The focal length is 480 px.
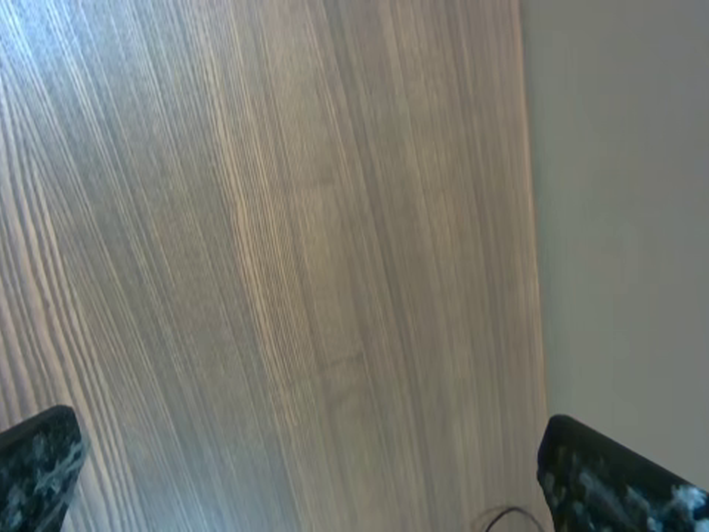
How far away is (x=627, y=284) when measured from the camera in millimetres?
552

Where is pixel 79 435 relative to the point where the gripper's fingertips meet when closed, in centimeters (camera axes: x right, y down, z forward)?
(-4.6, 0.0, -0.4)

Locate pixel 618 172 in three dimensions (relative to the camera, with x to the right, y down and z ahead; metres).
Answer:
(0.275, -0.099, 0.523)

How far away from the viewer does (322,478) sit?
448mm

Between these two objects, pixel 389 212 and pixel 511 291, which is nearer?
pixel 389 212

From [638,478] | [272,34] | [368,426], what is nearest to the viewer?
[638,478]

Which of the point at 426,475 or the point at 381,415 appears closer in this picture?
the point at 381,415

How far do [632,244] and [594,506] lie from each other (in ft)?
1.710

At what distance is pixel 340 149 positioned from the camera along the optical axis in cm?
42.0

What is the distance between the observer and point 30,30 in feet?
0.904

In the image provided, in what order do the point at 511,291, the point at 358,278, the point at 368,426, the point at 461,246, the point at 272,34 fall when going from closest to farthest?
the point at 272,34
the point at 358,278
the point at 368,426
the point at 461,246
the point at 511,291

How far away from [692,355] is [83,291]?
1.892 feet

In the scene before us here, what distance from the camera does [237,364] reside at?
15.08 inches

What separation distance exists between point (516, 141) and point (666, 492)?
21.34 inches

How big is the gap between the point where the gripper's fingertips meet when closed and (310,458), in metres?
0.373

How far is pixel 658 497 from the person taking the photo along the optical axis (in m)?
0.068

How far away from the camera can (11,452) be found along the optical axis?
0.069 m

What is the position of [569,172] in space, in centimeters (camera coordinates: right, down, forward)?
(24.3, -10.7, 56.4)

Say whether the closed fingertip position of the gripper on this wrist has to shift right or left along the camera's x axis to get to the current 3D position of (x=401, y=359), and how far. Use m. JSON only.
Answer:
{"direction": "right", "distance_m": 0.054}

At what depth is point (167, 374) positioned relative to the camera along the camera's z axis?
0.350 meters

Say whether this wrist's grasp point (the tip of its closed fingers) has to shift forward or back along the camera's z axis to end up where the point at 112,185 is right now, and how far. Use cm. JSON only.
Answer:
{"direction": "forward", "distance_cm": 21.8}

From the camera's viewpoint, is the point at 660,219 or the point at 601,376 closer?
the point at 660,219

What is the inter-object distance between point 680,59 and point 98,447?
0.583m

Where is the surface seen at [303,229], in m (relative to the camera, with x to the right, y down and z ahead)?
(-0.044, -0.031, 0.407)

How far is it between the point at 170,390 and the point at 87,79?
0.740 feet

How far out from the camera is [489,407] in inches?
23.15

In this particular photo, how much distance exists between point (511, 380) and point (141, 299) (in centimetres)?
45.8
